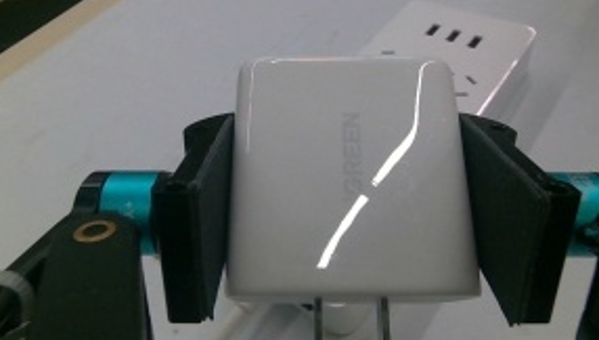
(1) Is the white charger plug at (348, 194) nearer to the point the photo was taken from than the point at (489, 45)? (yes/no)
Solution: Yes
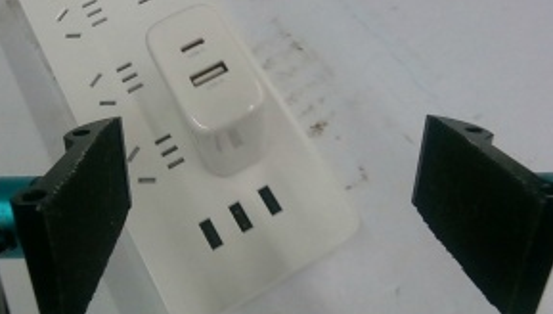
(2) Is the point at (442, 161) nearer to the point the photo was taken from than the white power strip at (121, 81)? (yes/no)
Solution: Yes
